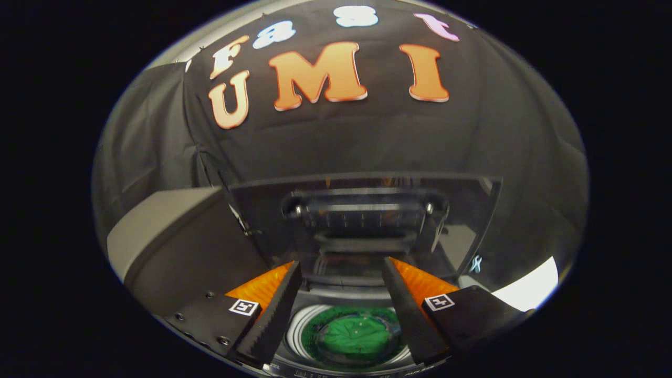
What's the camera depth reading for the surface at column 443, row 299? Measure in cm.
=> 6 cm.
Which is closest to the camera between the surface at column 215, row 264 and the surface at column 232, row 174?
=> That's the surface at column 215, row 264.
Who's farther from the camera here, the surface at column 246, row 276 or the surface at column 312, row 142?
=> The farther one is the surface at column 312, row 142.
